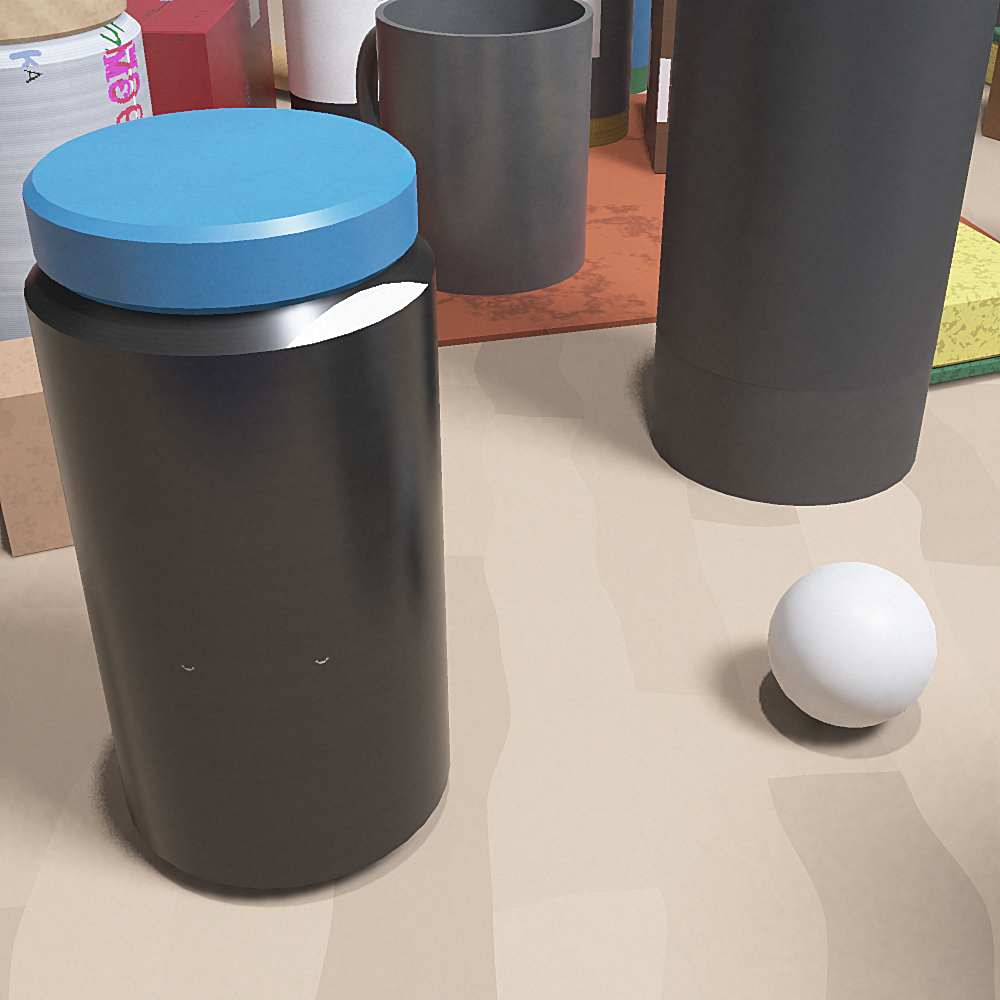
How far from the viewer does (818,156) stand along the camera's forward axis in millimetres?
365

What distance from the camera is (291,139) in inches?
9.90

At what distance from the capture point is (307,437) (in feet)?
0.764

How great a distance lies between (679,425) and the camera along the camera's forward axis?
0.432 metres

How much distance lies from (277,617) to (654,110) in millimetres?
492

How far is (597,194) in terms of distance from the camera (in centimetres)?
65.4

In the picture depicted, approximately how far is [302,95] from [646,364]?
0.250 meters

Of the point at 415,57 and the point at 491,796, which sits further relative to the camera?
the point at 415,57

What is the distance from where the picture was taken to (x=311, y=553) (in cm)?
24.5

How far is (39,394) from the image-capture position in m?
0.378

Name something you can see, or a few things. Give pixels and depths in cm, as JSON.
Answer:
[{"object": "jar", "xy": [252, 478], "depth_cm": 23.4}]

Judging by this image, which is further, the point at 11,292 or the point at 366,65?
the point at 366,65

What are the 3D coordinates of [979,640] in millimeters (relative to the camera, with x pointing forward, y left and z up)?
(366, -128, -38)

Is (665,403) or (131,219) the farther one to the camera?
(665,403)

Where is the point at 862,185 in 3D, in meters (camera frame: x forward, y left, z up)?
(0.369, -0.098, 0.085)

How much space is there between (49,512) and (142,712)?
0.145m

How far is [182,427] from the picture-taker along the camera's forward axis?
0.228 metres

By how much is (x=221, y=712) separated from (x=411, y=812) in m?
0.055
